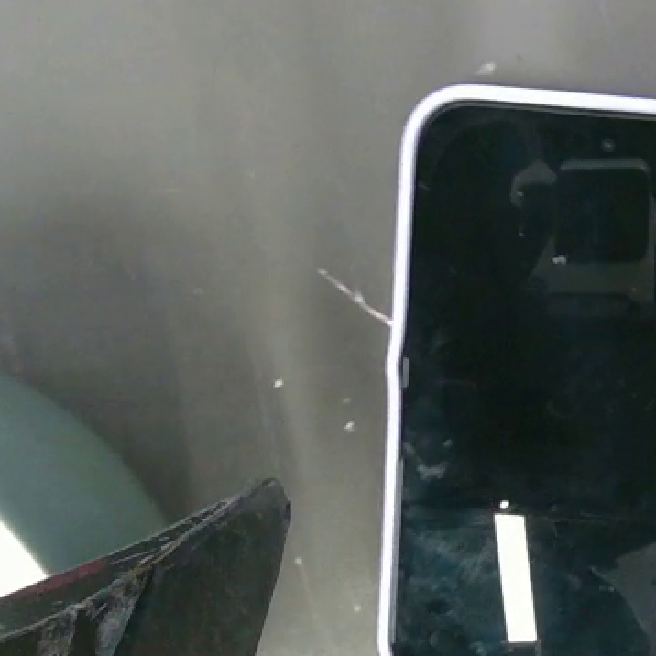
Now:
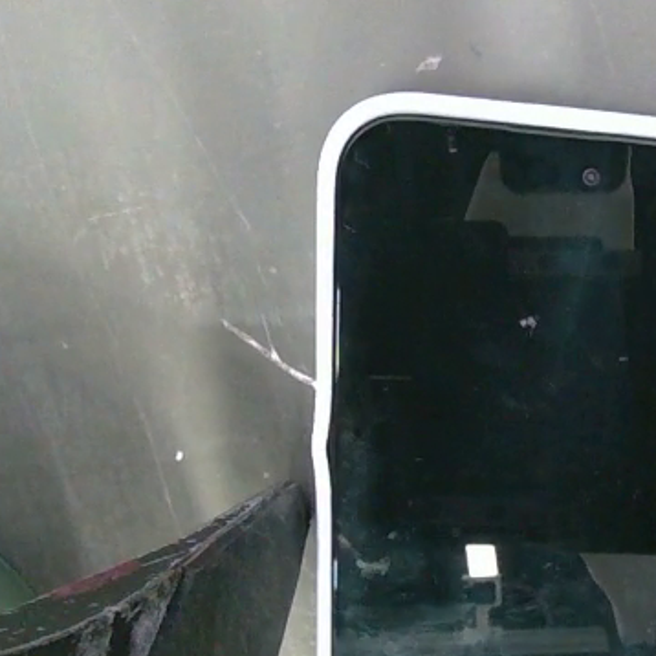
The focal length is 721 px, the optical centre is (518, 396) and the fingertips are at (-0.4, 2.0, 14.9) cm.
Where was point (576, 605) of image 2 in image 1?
[600, 510]
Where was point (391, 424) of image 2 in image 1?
[451, 347]
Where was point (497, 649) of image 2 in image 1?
[533, 550]
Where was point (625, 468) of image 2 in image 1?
[638, 386]
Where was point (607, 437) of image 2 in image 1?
[622, 358]
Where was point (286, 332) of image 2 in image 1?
[370, 279]
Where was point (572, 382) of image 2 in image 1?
[594, 310]
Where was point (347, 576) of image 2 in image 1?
[410, 479]
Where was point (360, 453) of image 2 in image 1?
[425, 369]
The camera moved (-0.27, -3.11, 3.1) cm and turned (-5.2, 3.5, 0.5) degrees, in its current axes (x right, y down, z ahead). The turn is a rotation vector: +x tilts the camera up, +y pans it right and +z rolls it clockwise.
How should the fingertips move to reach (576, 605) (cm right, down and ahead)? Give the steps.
In image 1: (600, 510)
Lens distortion: small
Corrected for the turn = (600, 510) rotated by (5.2, -3.5, -0.5) degrees = (556, 443)
Parallax in y = 443 − 605 = -162 px
Pixels from centre = 443 − 396 = 47 px
Depth = (focal length × move down − pixels from centre × move ahead) / parallax = (721 × (-3.11) − 47 × 3.1) / (-162) = (-2242.31 − 145.7) / (-162) = -2388.01 / (-162) = 14.7 cm
Right of the camera = (x − centre x) × depth / focal length = (576 − 518) × 14.7 / 721 = 1.2 cm
Down from the camera = (y − centre y) × depth / focal length = (605 − 396) × 14.7 / 721 = 4.3 cm
From the fingertips = (right, down, depth) − fingertips = (1.2, 4.3, 14.7) − (-0.4, 2.0, 14.9) = (1.6, 2.3, -0.2) cm
Would the fingertips close on that exact spot? maybe
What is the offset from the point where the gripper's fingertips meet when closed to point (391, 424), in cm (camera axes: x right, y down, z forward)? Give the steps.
In image 1: (451, 347)
Lens distortion: small
Corrected for the turn = (451, 347) rotated by (5.2, -3.5, -0.5) degrees = (405, 281)
Parallax in y = 281 − 424 = -143 px
Pixels from centre = 281 − 396 = -115 px
Depth = (focal length × move down − pixels from centre × move ahead) / parallax = (721 × (-3.11) − (-115) × 3.1) / (-143) = (-2242.31 − (-356.5)) / (-143) = -1885.81 / (-143) = 13.2 cm
Right of the camera = (x − centre x) × depth / focal length = (391 − 518) × 13.2 / 721 = -2.3 cm
Down from the camera = (y − centre y) × depth / focal length = (424 − 396) × 13.2 / 721 = 0.5 cm
From the fingertips = (right, down, depth) − fingertips = (-2.3, 0.5, 13.2) − (-0.4, 2.0, 14.9) = (-1.9, -1.5, -1.7) cm
Would the fingertips close on that exact spot? no
